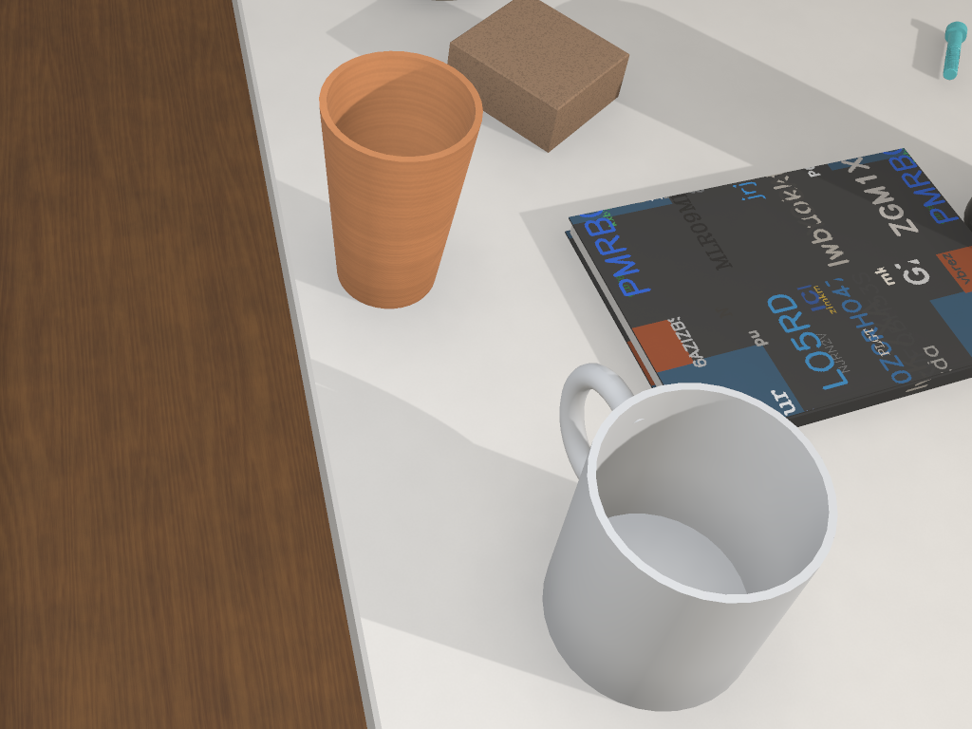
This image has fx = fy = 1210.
Figure out whether the book at pixel (793, 285) or the cup at pixel (389, 192) is nearer the camera. -> The cup.
Figure out whether the box at pixel (538, 70) or the mug at pixel (692, 522) is nearer the camera. -> The mug.
Figure out whether the spot at (189, 558) or the spot at (618, 586) is nearer the camera. -> The spot at (618, 586).
Figure out whether the spot at (160, 24) or the spot at (625, 15) is nearer the camera. -> The spot at (625, 15).
Figure out whether the spot at (320, 185) or the spot at (604, 489) is nearer the camera. -> The spot at (604, 489).
i need the depth for the spot at (643, 445)
Report lengths in cm. A rough figure will do. Say it as you would aloud. -> Forty-six centimetres.
